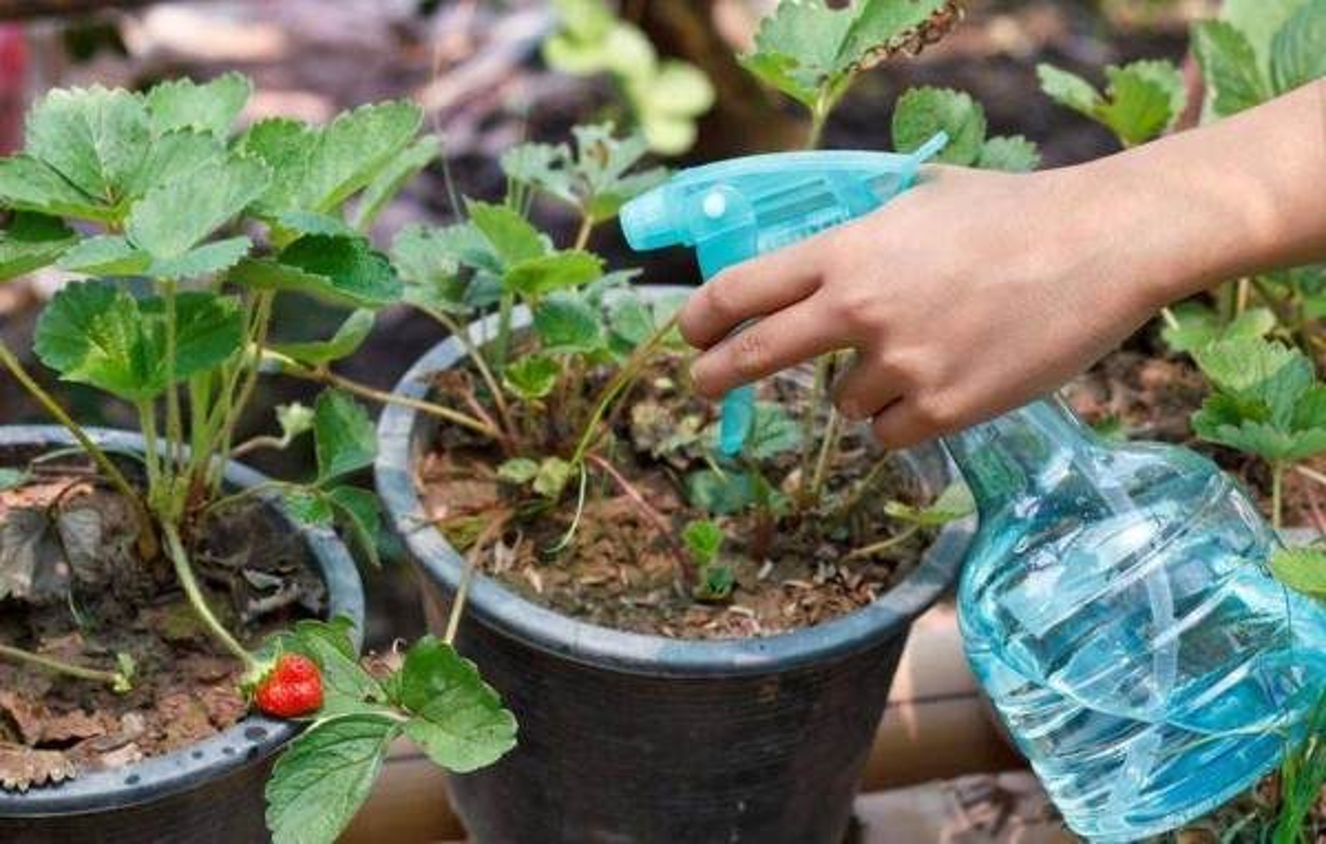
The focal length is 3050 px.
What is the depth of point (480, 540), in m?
1.145
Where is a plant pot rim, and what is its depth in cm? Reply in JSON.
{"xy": [635, 644], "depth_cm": 109.8}
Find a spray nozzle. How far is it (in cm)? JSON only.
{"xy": [765, 217], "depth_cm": 105.4}
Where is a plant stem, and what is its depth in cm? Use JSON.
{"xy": [171, 396], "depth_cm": 110.5}
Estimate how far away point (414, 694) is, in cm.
103.3
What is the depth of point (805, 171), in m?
1.048
